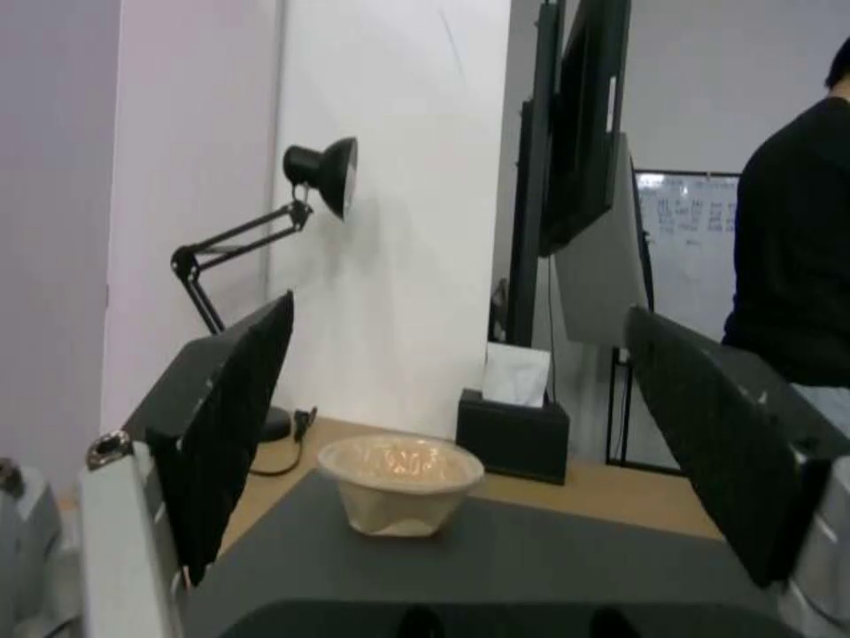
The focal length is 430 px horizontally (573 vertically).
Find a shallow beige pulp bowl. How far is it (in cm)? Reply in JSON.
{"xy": [414, 494], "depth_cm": 49.6}
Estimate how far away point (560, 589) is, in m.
0.469
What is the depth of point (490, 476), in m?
0.765
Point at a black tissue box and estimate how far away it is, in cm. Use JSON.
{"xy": [521, 441], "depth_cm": 77.0}
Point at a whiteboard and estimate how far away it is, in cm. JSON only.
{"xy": [689, 209], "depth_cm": 264.4}
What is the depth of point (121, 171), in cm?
103.4
